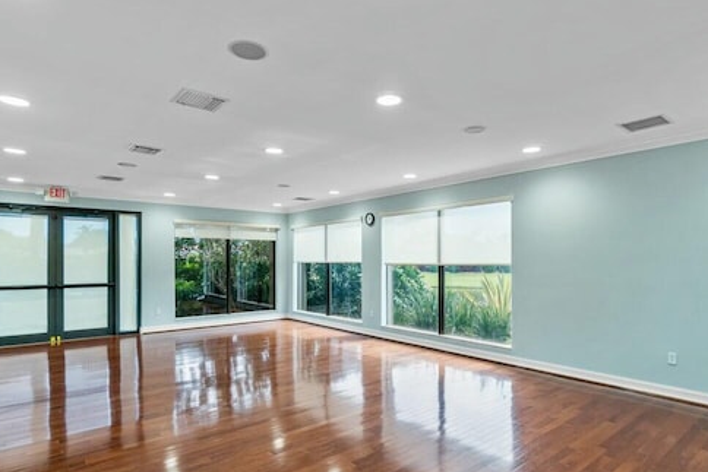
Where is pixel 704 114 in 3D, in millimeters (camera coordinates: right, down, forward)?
(2952, -1019, 3567)

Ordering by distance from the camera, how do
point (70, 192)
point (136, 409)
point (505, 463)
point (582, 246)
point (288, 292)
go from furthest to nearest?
point (288, 292), point (70, 192), point (582, 246), point (136, 409), point (505, 463)

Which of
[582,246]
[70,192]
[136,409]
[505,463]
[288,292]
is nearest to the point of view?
[505,463]

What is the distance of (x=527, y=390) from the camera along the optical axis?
14.5 ft

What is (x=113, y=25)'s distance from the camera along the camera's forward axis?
2348mm

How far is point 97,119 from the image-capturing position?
3.89 meters

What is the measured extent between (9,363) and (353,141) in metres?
5.62

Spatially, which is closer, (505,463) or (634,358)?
(505,463)

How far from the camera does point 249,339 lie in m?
7.53

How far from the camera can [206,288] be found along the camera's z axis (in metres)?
9.40

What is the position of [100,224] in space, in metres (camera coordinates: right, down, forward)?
(-4.60, -0.20, 8.20)

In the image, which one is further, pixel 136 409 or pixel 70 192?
pixel 70 192

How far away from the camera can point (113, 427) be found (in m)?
3.65

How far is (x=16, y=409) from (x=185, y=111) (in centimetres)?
319

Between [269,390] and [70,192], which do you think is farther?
[70,192]

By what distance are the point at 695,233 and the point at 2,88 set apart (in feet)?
19.3

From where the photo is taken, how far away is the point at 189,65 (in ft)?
9.19

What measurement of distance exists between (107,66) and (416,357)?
492cm

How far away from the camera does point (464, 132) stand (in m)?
4.13

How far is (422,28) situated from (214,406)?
12.0 ft

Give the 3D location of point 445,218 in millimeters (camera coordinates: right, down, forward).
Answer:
(1405, -261, 6597)

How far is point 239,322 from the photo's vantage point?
955 centimetres

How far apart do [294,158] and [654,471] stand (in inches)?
173
